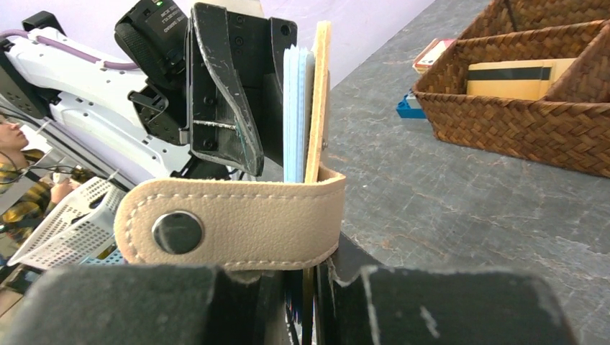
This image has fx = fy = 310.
- Which side of the basket at (553, 133) would you tap to send it toward the middle of the picture, left or right?
= right
- Suppose the basket at (553, 133) gets flicked horizontally so it leaves the picture as soon as possible. Does it go right or left?
= right
